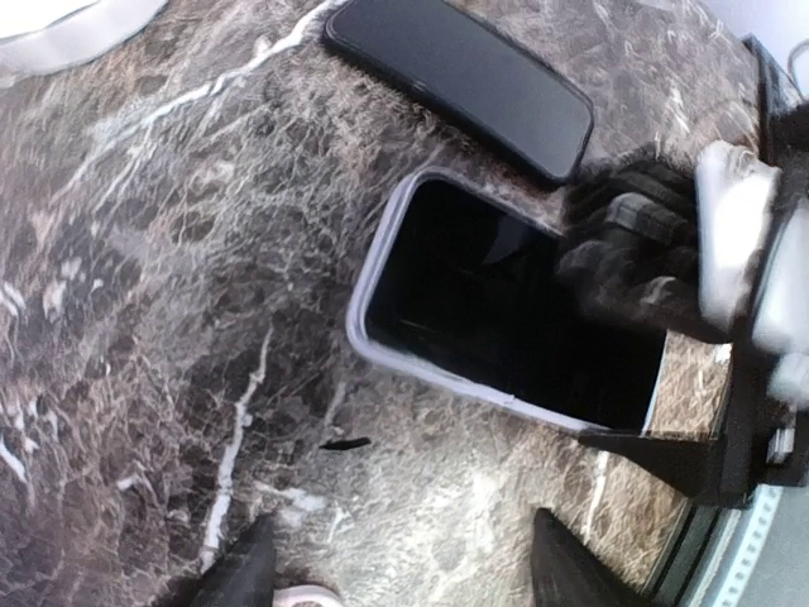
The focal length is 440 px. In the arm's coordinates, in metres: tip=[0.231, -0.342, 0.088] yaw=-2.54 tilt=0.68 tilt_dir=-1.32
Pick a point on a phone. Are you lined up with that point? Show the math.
Phone: pixel (425, 47)
Spot straight below the gripper: (354, 481)
Gap right in the picture ≈ 0.032 m
Gap up in the picture ≈ 0.204 m
Picture right, in the arm's axes = (cos(yaw), sin(yaw)) = (cos(-2.54), sin(-2.54)) = (-0.824, -0.566)
Picture up, in the arm's axes = (-sin(yaw), cos(yaw)) = (0.566, -0.824)
Move = gap right · picture right + gap up · picture up = 0.032 · (-0.824, -0.566) + 0.204 · (0.566, -0.824) = (0.089, -0.186) m
New position = tip + move = (0.231, -0.342) + (0.089, -0.186) = (0.320, -0.528) m
Distance to move = √(0.089² + (-0.186)²) = 0.206 m
Lined up (within 0.02 m)? 0.206 ≥ 0.02, so no
